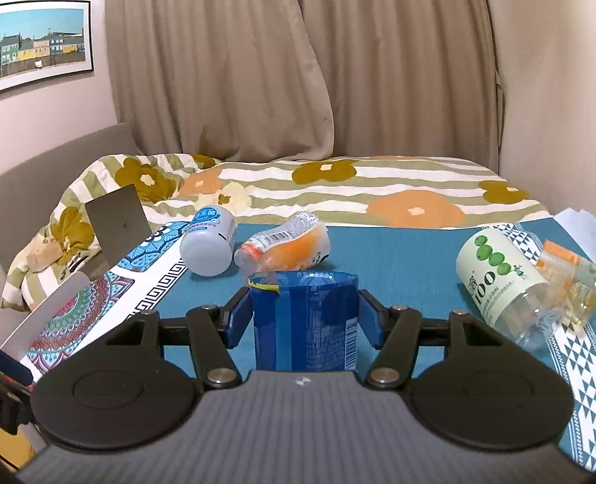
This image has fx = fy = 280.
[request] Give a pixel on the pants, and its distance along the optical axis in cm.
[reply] I can't find the pants in this picture.
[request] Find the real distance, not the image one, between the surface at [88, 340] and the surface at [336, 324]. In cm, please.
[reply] Roughly 27.5 cm
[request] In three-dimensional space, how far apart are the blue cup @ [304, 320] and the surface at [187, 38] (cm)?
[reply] Roughly 155.9 cm
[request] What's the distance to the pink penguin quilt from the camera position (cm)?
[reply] I can't tell, because I don't see any pink penguin quilt.
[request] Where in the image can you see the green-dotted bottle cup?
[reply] [503, 283]
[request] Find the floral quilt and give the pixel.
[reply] [335, 186]
